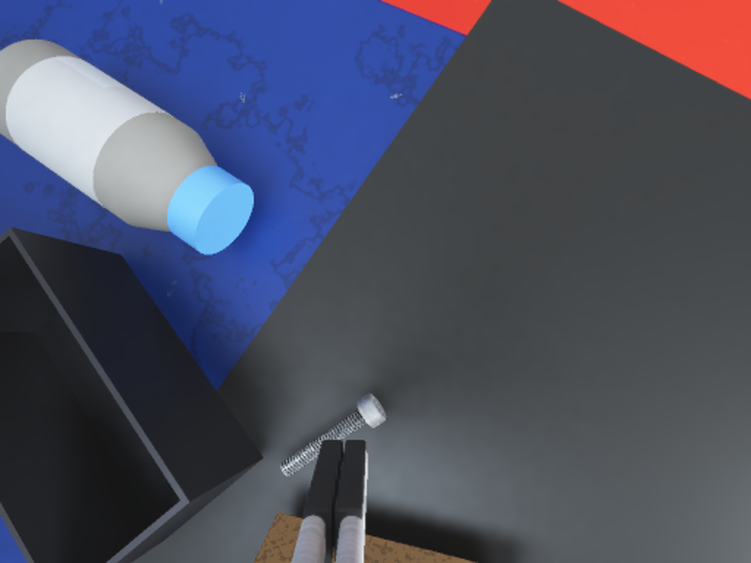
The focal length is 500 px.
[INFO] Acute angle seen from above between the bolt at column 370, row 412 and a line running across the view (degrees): 34
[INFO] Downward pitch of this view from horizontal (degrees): 78
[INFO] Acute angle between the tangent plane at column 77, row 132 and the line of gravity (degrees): 84
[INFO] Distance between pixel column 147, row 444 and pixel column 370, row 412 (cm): 7.1
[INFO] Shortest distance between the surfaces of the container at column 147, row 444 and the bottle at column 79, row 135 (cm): 1.7
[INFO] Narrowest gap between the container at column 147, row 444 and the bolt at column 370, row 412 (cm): 0.9
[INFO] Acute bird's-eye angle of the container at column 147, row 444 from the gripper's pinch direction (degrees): 51
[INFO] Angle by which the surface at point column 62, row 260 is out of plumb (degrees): 0
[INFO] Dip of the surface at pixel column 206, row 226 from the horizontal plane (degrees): 89
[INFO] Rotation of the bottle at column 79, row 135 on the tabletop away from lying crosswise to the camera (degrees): 34
